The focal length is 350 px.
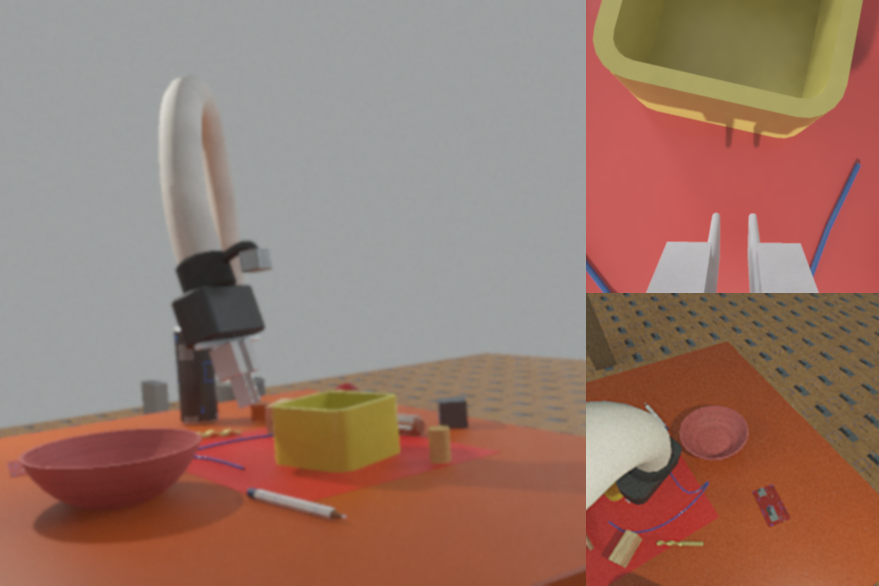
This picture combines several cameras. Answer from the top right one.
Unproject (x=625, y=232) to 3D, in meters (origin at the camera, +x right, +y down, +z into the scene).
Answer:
(-0.059, 0.048, 0.193)

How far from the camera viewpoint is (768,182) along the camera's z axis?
0.649ft

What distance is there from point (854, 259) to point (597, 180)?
5.95 inches

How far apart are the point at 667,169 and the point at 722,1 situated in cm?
10.4

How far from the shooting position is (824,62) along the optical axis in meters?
0.16

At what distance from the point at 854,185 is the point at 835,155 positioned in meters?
0.02

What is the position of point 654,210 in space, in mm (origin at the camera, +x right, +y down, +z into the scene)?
(-44, 36, 195)

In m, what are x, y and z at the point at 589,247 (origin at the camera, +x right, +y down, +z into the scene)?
(-0.078, 0.055, 0.192)

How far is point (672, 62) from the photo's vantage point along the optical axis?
20.2cm

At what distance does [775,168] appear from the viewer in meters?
0.20

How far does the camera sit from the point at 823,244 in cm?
19.1

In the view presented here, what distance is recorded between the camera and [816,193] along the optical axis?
7.79 inches

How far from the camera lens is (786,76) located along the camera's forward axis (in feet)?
0.66

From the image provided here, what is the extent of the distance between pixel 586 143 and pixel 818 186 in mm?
134

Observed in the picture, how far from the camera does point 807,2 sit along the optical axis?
0.682ft

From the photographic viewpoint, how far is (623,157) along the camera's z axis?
19.8 centimetres
